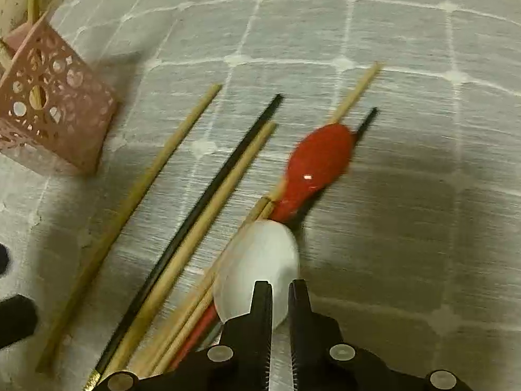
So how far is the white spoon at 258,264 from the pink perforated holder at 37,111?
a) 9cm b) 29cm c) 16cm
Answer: c
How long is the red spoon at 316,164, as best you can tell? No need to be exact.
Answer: 5cm
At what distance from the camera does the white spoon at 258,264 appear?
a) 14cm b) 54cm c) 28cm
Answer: a
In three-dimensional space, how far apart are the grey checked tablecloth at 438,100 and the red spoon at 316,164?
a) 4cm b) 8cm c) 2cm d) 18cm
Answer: b
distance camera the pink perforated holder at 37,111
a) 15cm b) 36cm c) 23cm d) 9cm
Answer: a
